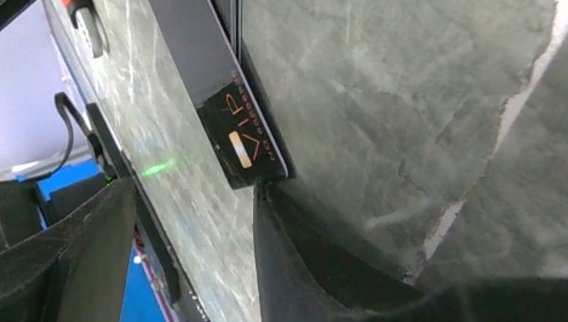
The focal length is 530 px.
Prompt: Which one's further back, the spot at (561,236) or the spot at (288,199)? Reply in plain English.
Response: Measured from the camera, the farther of the spot at (561,236) and the spot at (288,199) is the spot at (288,199).

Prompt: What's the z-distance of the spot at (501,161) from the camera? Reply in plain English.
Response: Relative to the camera, the spot at (501,161) sits at a depth of 7.1 cm.

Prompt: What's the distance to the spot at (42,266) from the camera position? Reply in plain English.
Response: From the lens, the spot at (42,266) is about 8.0 cm away.

